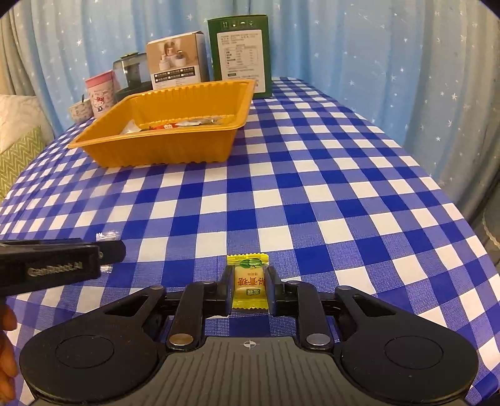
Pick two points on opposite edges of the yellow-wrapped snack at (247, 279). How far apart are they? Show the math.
Physical size ≈ 3.5 cm
Opposite edges: (247, 254), (247, 309)
Size in the image = 309 − 254 = 55 px
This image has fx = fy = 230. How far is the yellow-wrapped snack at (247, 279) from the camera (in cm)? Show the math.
Depth = focal length × physical size ÷ size in the image = 230 × 3.5 ÷ 55 = 14.6 cm
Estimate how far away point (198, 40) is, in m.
0.444
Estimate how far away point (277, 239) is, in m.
0.202
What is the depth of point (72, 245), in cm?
10.4
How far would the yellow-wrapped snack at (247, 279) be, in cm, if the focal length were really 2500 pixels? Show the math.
Depth = focal length × physical size ÷ size in the image = 2500 × 3.5 ÷ 55 = 159.1 cm
